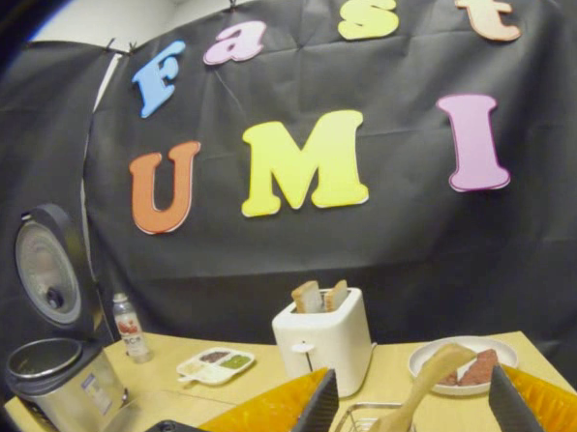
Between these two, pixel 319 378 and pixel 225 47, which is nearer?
pixel 319 378

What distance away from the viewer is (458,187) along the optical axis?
0.71 meters

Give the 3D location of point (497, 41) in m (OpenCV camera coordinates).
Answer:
(0.569, -0.681, 0.688)

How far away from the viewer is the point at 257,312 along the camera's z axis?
2.936 ft

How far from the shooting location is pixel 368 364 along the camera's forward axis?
1.862 ft

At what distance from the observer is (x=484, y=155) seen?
2.251 feet

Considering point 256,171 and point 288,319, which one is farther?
point 256,171

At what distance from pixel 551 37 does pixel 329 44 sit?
2.472 feet

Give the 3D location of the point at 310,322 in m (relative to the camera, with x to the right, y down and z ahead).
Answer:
(0.027, 0.191, 0.476)

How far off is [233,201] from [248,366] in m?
0.52

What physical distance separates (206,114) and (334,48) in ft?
1.55

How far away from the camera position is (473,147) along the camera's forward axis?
69.9 cm

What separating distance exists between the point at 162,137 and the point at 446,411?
1194mm

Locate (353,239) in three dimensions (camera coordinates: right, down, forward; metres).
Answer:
(0.173, 0.070, 0.811)

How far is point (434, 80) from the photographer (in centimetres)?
76.0

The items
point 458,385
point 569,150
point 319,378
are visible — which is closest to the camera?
point 319,378

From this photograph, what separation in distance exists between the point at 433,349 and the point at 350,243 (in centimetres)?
38.0

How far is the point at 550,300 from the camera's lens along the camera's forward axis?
0.59 m

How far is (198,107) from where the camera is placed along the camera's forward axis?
1012mm

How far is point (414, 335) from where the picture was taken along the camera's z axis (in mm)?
738

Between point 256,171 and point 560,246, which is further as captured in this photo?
point 256,171

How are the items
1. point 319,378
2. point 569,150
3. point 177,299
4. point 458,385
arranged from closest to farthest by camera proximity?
point 319,378
point 458,385
point 569,150
point 177,299

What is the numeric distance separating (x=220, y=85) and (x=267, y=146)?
357 millimetres
